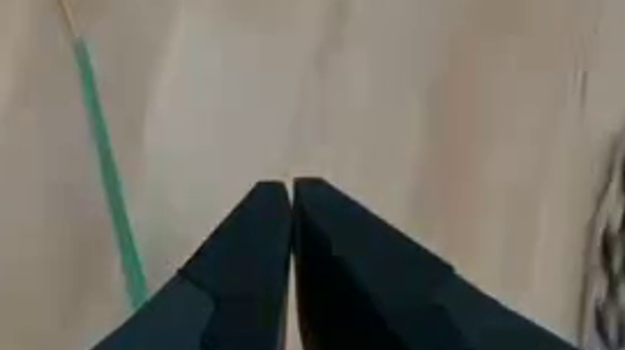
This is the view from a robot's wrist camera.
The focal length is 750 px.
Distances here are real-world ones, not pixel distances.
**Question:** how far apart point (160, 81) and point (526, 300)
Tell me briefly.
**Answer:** 13.3 centimetres

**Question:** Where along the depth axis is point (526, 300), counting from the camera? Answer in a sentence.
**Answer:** The camera is 24.8 centimetres from point (526, 300).

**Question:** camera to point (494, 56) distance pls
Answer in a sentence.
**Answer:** I'd say 25.4 centimetres.

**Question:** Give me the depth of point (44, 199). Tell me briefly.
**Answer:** Approximately 21.0 centimetres.

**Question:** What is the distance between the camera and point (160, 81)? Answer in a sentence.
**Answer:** I'd estimate 22.2 centimetres.

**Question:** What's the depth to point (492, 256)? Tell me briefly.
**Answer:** Maybe 24.7 centimetres.

